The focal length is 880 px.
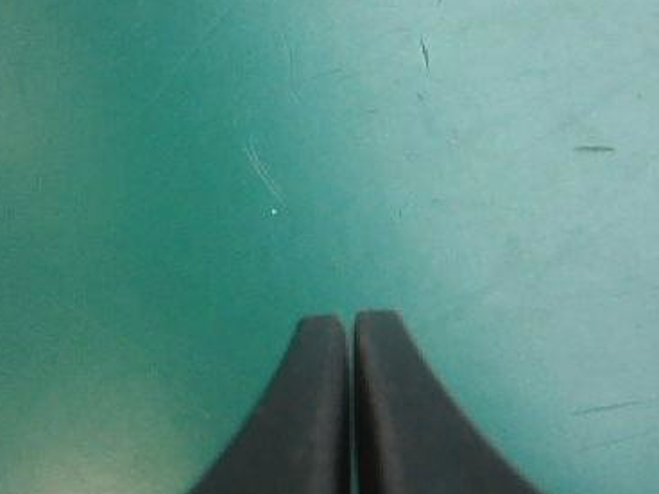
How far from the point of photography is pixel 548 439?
0.220 meters

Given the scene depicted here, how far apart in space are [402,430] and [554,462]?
14.3 cm

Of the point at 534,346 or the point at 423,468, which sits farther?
the point at 534,346

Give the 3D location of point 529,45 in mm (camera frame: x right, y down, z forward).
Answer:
(54, -55, 236)

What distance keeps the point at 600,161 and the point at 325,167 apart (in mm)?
72

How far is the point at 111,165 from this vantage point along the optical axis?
0.807 feet

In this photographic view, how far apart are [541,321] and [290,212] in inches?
2.77

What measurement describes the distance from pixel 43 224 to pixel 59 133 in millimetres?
26

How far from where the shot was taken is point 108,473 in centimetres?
23.2

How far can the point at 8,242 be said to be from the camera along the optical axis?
0.806ft

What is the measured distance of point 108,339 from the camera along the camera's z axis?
238mm

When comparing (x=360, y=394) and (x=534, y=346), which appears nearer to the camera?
(x=360, y=394)

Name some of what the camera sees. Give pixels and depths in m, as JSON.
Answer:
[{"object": "teal-green cover", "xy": [633, 31], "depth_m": 0.233}]

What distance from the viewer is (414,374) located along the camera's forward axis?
0.326 feet

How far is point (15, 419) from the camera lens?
0.237 meters

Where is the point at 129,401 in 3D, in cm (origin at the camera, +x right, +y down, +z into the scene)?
(-5.1, 3.9, 23.4)

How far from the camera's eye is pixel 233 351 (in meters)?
0.233
